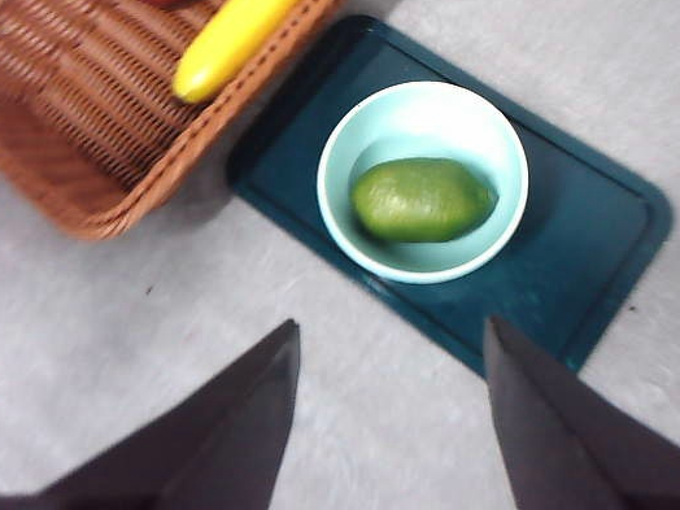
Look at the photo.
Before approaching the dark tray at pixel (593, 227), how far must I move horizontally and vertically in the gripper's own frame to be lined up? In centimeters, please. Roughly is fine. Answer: You'd move 13 cm right and 8 cm down.
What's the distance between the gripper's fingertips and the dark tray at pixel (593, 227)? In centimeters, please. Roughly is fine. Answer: Approximately 28 cm.
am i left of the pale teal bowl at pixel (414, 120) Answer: Yes.
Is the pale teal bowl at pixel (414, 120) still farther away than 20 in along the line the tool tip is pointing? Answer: No.
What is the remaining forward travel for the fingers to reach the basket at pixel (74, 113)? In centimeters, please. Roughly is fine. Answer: It's 32 cm.
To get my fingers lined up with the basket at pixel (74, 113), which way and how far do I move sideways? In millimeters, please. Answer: Should be 228 mm left.
